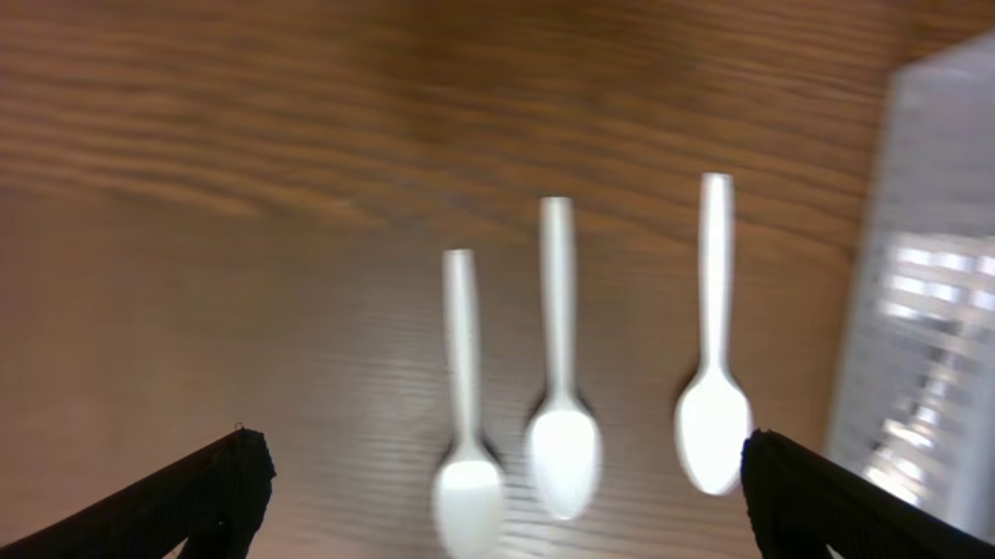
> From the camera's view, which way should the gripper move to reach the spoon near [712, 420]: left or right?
Right.
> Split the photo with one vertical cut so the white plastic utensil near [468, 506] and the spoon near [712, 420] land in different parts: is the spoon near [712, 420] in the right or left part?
Right.
